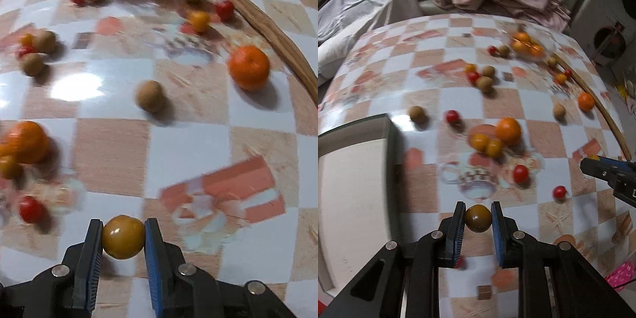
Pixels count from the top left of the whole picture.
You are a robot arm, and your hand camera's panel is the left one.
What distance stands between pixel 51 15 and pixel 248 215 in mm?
315

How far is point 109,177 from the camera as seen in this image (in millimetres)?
182

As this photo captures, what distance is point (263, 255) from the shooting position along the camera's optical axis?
162 millimetres

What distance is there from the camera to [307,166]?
0.576 ft

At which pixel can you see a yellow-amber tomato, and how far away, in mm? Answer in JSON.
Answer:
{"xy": [123, 237], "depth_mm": 110}

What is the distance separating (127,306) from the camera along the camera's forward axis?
6.19 inches

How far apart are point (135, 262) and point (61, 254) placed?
0.207 ft

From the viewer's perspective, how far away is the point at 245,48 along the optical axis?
0.559 feet

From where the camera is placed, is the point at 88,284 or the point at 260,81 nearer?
the point at 88,284

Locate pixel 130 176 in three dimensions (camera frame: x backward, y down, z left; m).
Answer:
(-0.182, 0.014, 0.023)

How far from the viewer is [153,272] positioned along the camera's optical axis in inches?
3.12

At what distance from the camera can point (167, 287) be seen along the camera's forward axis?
6.8 cm

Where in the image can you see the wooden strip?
[315, 92]

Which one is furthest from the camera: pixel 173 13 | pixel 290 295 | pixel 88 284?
pixel 173 13

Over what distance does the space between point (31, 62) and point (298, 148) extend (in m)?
0.27

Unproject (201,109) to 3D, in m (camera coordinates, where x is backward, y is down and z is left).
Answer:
(-0.192, -0.041, -0.036)

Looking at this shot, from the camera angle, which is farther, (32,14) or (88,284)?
(32,14)

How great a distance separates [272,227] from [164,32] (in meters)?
0.21

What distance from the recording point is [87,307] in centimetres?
5.8
